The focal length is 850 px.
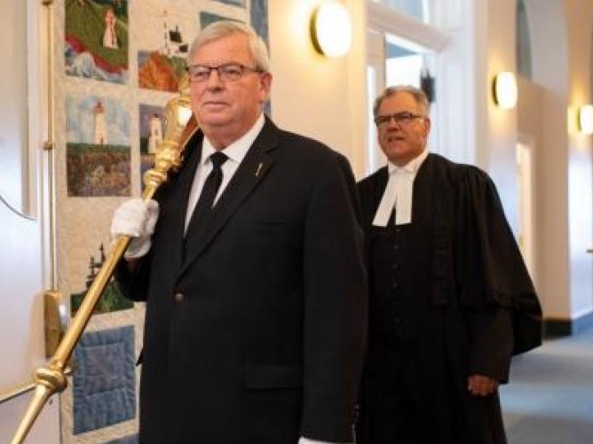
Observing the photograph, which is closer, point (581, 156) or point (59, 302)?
point (59, 302)

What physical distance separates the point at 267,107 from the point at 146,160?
80 cm

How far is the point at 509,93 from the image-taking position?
242 inches

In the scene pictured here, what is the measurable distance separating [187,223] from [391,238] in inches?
41.6

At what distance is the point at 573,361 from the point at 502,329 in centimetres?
465

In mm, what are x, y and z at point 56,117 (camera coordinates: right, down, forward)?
(-677, -295, 2408)

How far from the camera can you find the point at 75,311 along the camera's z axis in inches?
97.9

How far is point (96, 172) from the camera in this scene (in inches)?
100

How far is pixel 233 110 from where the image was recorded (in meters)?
1.65

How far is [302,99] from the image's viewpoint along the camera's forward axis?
3715mm

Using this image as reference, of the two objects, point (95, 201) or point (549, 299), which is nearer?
point (95, 201)

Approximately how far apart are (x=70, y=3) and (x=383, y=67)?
2.75 meters

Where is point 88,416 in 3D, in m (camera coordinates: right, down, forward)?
(-0.61, 0.57, 2.50)

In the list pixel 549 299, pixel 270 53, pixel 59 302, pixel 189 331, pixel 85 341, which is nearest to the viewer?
pixel 189 331

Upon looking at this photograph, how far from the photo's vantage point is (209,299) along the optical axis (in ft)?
5.27

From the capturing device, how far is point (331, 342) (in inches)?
62.0

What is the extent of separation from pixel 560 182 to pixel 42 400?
291 inches

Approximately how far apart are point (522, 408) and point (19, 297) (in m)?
3.82

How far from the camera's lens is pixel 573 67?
28.1 feet

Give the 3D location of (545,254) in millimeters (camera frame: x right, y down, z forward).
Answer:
(2426, 320, 8313)

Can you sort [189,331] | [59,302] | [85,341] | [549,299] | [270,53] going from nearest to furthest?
1. [189,331]
2. [59,302]
3. [85,341]
4. [270,53]
5. [549,299]

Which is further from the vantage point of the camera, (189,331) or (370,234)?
(370,234)

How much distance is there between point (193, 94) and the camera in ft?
5.50
